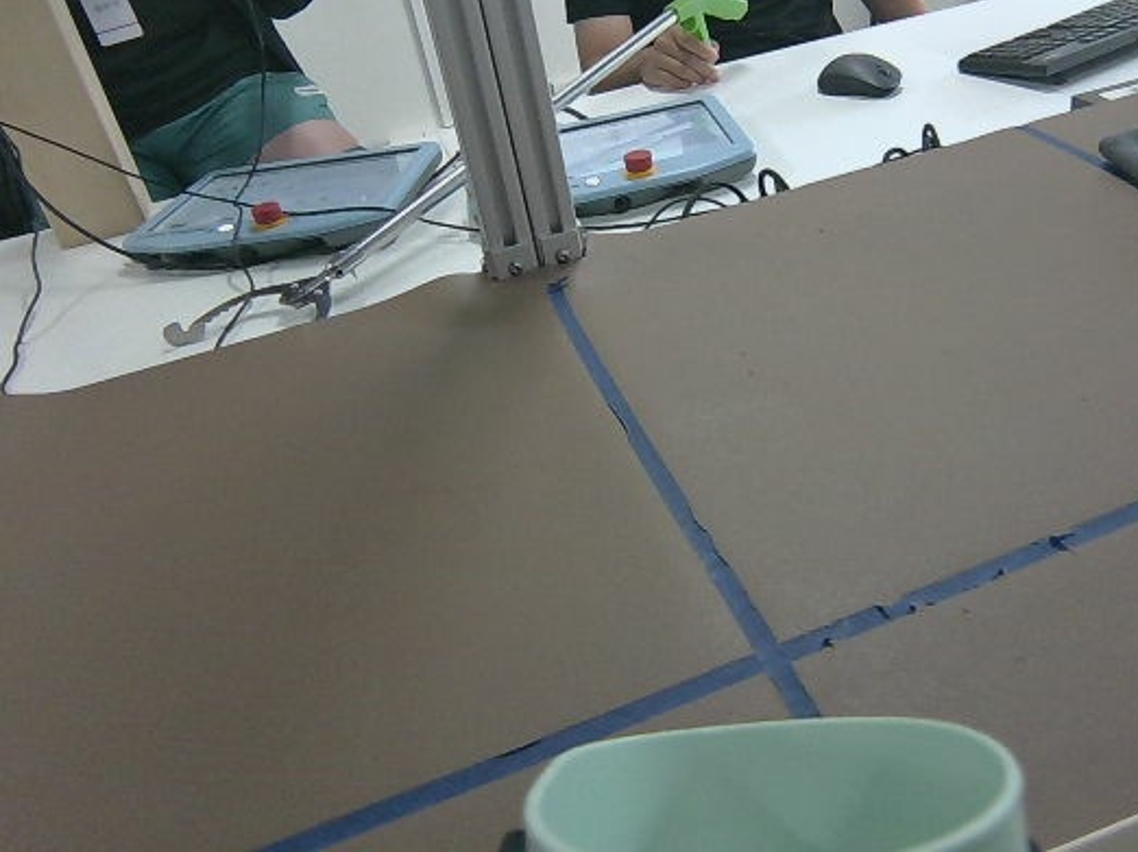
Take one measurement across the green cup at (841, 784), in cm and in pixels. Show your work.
Physical span ≈ 8.1 cm
Edges: (535, 784), (1021, 784)
Apparent span = 1021 - 535 = 486 px
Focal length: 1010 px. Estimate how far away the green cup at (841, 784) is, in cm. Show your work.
Depth = focal length × physical span / apparent span = 1010 × 8.1 / 486 = 16.8 cm
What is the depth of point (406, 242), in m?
1.038
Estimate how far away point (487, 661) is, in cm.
39.8
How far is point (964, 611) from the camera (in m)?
0.389
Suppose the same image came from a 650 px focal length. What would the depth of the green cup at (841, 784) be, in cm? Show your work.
Depth = focal length × physical span / apparent span = 650 × 8.1 / 486 = 10.8 cm
